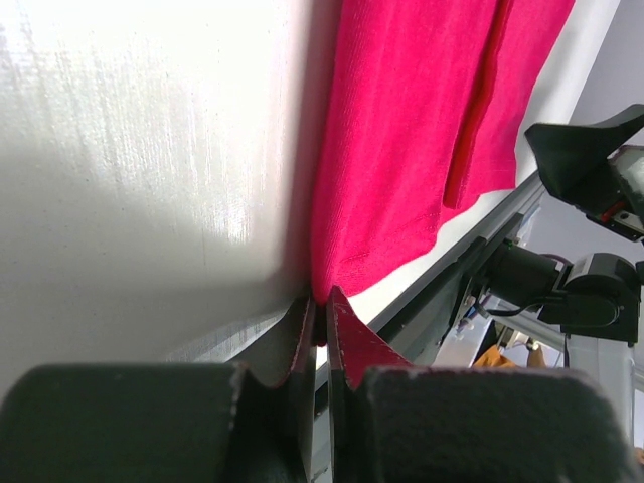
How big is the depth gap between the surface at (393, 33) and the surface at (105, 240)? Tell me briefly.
Around 4.2 cm deeper.
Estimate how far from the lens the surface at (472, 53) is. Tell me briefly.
Estimated at 17.7 cm.
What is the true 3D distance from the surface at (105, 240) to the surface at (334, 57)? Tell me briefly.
About 7.7 cm apart.
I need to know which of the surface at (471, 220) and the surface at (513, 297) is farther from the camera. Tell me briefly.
Looks like the surface at (513, 297).
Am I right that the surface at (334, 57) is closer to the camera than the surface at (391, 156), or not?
yes
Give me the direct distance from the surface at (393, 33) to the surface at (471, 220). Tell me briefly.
roughly 23.7 cm
